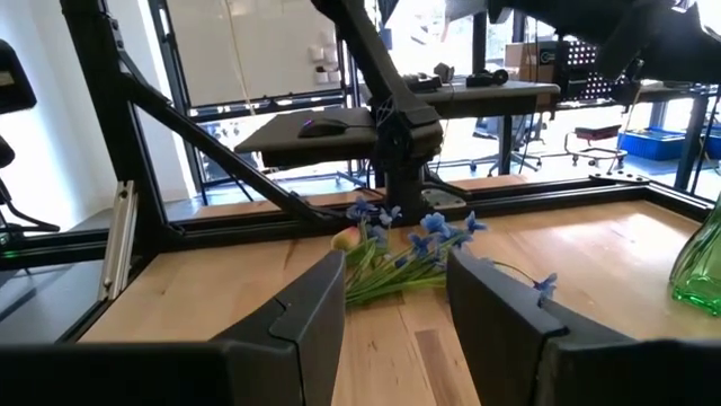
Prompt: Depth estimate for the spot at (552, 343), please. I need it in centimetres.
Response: I'd say 5.7 cm.

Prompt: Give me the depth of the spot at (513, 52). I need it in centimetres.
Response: It's about 211.6 cm away.

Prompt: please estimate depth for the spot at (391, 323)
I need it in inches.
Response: Maybe 13.2 in.

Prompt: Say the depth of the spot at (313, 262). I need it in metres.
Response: About 0.453 m from the camera.

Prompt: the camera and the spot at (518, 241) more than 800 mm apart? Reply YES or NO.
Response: NO

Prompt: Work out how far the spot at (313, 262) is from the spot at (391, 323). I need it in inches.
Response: About 6.0 in, straight-line.

